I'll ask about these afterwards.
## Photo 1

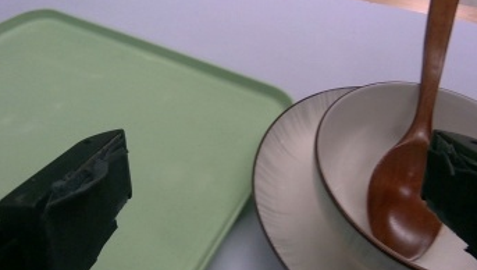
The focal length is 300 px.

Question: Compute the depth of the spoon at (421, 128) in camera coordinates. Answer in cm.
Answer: Around 17.1 cm.

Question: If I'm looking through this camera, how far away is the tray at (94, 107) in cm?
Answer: Around 27.8 cm.

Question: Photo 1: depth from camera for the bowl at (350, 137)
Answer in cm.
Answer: Around 19.1 cm.

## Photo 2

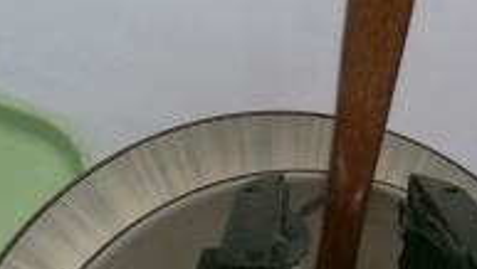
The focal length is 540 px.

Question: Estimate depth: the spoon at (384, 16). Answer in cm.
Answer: Around 9.1 cm.

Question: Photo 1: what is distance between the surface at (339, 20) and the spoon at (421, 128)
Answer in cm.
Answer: Around 24.2 cm.

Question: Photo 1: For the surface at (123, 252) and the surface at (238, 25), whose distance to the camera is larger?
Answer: The surface at (238, 25).

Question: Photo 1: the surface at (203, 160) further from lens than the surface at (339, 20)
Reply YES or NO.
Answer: NO.

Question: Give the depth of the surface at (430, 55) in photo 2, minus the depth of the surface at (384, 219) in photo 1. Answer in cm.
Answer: 6.1 cm.

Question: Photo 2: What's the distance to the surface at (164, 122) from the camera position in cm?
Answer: Around 21.2 cm.

